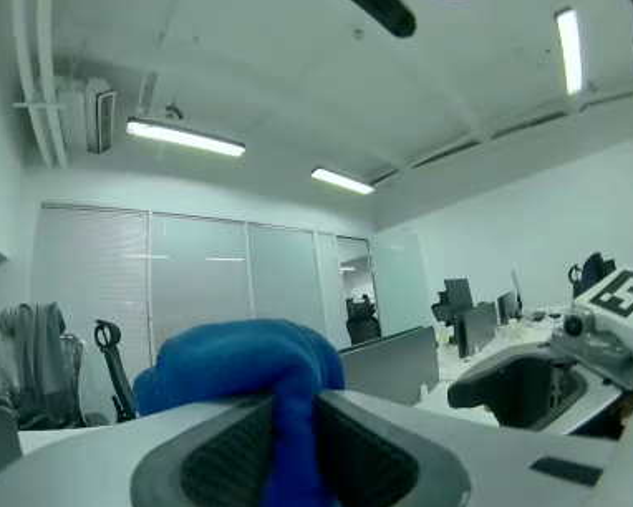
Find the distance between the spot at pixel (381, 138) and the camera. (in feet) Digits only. 12.0
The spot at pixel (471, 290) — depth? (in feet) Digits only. 11.4
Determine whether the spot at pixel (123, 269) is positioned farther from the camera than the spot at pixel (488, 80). no
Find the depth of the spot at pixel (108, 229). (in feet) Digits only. 6.5
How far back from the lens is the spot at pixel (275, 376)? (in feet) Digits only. 0.3
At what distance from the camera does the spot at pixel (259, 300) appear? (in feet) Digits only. 9.8
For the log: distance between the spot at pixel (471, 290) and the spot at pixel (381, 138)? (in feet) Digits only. 8.7
